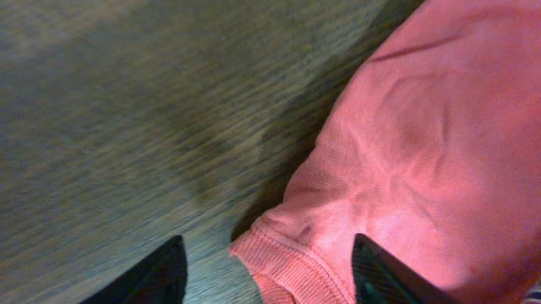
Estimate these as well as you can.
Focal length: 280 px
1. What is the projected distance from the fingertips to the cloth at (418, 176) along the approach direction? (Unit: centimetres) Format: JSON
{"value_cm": 3.3}
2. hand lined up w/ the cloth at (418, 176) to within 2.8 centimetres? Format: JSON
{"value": false}
